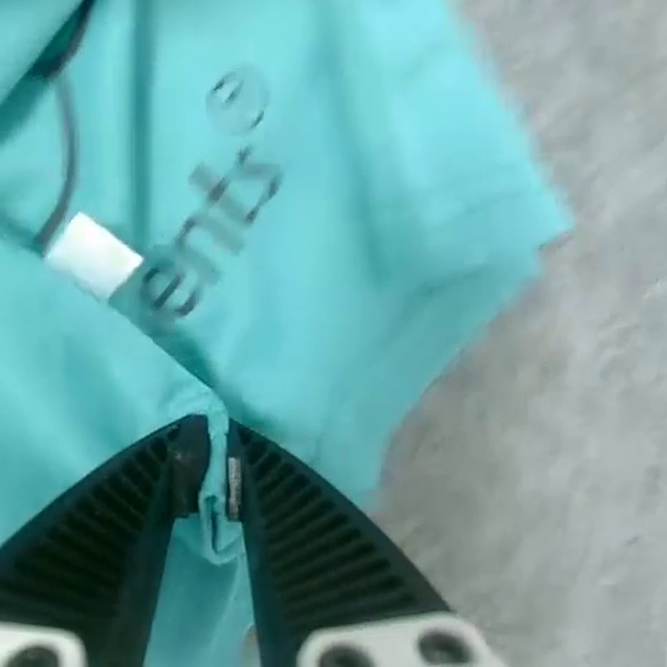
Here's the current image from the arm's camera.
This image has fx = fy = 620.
the white label width: 0.016 metres
the white label camera range: 0.126 metres
range to the teal shirt: 0.122 metres
